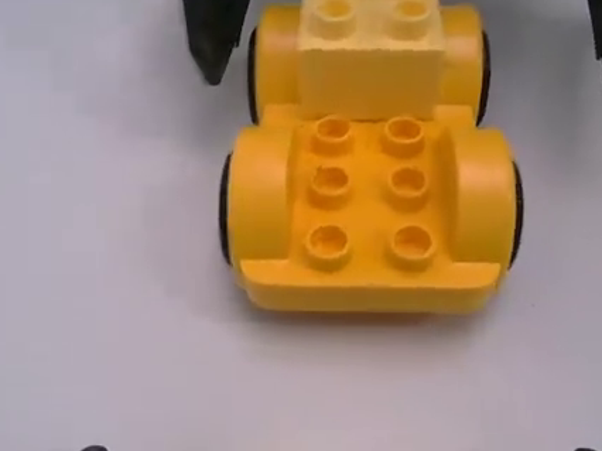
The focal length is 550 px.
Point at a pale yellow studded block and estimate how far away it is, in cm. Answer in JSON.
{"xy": [370, 34], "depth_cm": 11.9}
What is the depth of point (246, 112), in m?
0.165
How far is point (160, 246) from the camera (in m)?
0.136
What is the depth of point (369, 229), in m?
0.111
